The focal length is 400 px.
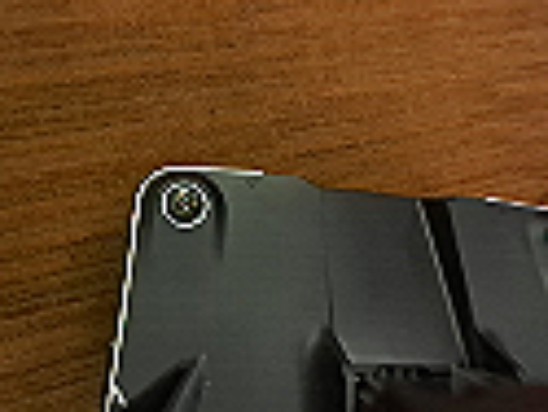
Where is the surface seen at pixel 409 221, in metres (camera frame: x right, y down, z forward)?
(0.187, 0.021, 0.553)

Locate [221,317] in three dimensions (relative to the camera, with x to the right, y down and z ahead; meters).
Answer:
(-0.057, 0.121, 0.427)

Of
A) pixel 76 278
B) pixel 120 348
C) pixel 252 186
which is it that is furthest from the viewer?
pixel 76 278

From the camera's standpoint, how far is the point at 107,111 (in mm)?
756

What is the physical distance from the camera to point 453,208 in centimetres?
56.0

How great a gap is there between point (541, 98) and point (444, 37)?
29.8 cm

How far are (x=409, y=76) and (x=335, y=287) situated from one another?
65.3 cm

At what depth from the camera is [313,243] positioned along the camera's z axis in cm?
48.0

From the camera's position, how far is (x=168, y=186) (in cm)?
46.0

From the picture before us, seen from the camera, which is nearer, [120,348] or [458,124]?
[120,348]

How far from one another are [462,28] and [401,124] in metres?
0.336

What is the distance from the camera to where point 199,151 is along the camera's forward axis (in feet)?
2.582

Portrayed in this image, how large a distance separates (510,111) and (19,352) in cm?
116.2

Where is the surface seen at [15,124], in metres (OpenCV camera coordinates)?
(-0.471, -0.148, 0.712)

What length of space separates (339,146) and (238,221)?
1.515 feet

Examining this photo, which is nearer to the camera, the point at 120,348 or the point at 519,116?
the point at 120,348

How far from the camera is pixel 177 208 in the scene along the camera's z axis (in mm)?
452

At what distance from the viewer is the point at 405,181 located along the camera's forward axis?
892 mm

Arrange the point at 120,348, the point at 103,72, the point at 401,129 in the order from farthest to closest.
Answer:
the point at 401,129
the point at 103,72
the point at 120,348

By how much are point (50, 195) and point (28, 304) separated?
19.1 cm

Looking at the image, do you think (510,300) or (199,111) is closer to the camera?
(510,300)

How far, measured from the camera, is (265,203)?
1.583 feet

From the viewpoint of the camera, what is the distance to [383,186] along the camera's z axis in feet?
2.874
